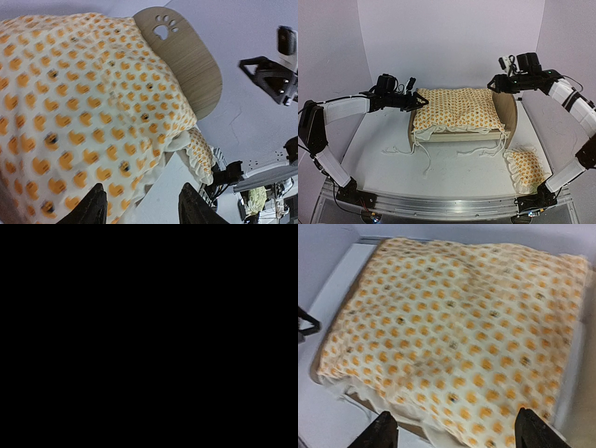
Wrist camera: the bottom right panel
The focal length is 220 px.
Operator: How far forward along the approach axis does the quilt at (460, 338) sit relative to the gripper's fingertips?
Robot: Approx. 18.6 cm.
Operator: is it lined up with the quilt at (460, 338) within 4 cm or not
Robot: Nope
